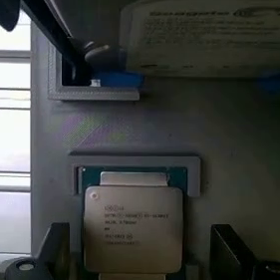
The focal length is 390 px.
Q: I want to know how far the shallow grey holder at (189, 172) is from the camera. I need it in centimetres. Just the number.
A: 16.8
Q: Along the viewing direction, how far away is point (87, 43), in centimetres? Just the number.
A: 9.0
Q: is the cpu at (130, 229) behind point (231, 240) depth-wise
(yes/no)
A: Yes
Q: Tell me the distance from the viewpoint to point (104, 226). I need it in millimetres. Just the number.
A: 165
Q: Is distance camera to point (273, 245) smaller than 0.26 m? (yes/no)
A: Yes
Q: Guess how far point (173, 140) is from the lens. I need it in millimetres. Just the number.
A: 178
